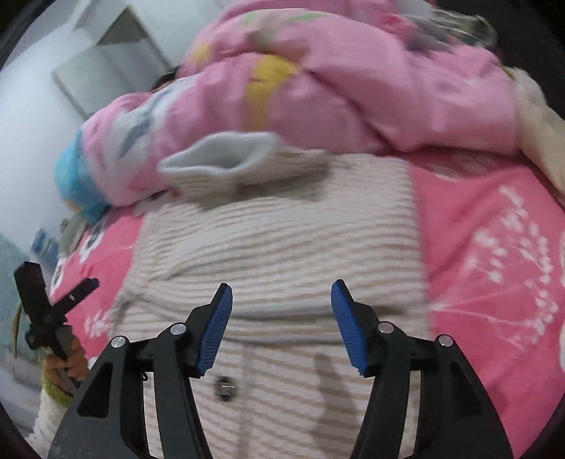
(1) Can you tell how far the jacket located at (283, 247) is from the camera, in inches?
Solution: 9.2 in
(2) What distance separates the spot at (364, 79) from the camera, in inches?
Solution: 7.5 in
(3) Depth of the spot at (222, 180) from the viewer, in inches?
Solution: 11.1 in
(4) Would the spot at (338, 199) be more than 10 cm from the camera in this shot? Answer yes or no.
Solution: yes
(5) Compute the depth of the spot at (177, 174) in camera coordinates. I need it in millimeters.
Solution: 295 mm
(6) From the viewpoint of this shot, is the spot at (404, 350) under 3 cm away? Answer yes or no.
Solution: no
